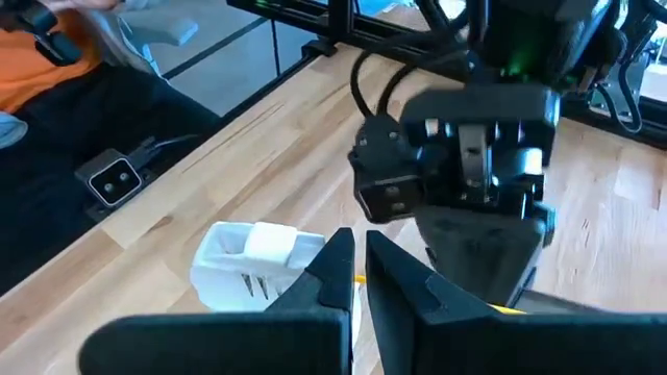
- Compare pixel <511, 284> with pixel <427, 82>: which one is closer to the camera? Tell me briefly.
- Should be pixel <511, 284>.
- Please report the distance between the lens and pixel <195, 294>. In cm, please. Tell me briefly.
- I'd estimate 31.0 cm.
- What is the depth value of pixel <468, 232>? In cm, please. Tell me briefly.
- It's roughly 16.6 cm from the lens.
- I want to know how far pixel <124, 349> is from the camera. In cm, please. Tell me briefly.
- I'd estimate 3.4 cm.
